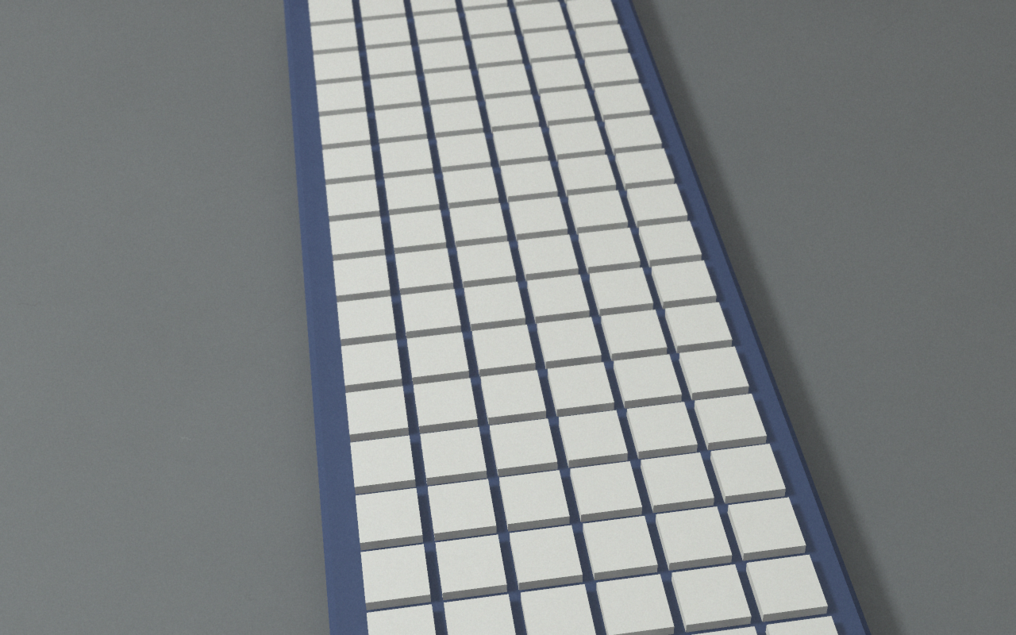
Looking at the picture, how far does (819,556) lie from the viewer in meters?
0.40

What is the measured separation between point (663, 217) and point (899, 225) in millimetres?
81

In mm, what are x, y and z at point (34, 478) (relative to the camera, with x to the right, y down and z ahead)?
(-133, 45, 445)

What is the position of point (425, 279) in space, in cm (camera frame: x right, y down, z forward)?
(-2.5, -1.2, 47.7)

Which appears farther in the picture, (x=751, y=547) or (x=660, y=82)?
(x=660, y=82)

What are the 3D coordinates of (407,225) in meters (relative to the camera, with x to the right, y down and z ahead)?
(-0.031, -0.029, 0.496)

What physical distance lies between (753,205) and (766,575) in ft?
0.55

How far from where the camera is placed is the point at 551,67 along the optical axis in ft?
1.83

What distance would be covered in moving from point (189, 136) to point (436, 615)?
0.24 m

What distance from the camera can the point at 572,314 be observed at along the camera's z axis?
1.527ft

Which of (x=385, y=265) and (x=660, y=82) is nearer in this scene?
(x=385, y=265)

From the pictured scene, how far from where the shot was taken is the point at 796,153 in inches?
21.48

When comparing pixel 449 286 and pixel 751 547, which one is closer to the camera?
pixel 751 547

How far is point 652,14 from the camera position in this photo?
61.2 cm

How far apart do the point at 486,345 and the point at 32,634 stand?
0.14 m

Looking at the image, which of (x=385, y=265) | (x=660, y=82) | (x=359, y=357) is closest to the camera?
(x=359, y=357)

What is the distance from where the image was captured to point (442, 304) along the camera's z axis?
18.45 inches

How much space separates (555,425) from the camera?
0.44m

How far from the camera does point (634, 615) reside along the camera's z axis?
0.39 metres

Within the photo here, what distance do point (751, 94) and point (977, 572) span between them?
21.9cm

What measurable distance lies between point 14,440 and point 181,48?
20.2cm

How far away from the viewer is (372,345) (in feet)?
1.50

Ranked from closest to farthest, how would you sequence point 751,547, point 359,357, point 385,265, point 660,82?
point 751,547
point 359,357
point 385,265
point 660,82
